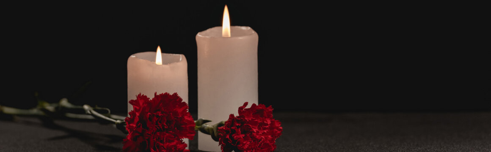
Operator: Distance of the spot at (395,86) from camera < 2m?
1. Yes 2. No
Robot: 1
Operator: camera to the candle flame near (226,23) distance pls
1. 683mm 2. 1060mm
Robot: 2
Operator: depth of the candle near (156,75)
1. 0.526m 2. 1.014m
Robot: 2
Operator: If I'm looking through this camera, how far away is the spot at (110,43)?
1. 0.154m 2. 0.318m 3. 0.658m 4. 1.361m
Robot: 4
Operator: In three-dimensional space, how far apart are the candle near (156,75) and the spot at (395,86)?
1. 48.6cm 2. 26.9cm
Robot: 1
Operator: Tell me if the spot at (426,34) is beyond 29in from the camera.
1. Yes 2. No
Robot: 1
